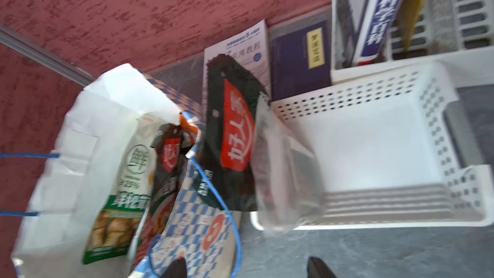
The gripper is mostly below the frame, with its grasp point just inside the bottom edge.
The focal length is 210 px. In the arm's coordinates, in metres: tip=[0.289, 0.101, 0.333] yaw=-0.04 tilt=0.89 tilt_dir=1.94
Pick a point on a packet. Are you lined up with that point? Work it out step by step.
Packet: pixel (232, 135)
Going straight down, the gripper lands at: (325, 241)
Offset right in the picture ≈ -0.064 m
Offset up in the picture ≈ 0.111 m
Picture right, in the arm's axes = (cos(yaw), sin(yaw)) = (cos(-0.04), sin(-0.04)) = (0.999, -0.040)
Picture up, in the arm's axes = (-sin(yaw), cos(yaw)) = (0.040, 0.999)
Move = offset right × picture right + offset up × picture up = -0.064 × (0.999, -0.040) + 0.111 × (0.040, 0.999) = (-0.059, 0.113) m
Goal = tip + move = (0.289, 0.101) + (-0.059, 0.113) = (0.230, 0.214) m
Length of the move = √((-0.059)² + 0.113²) = 0.127 m
Lined up (within 0.02 m)? 0.127 ≥ 0.02, so no
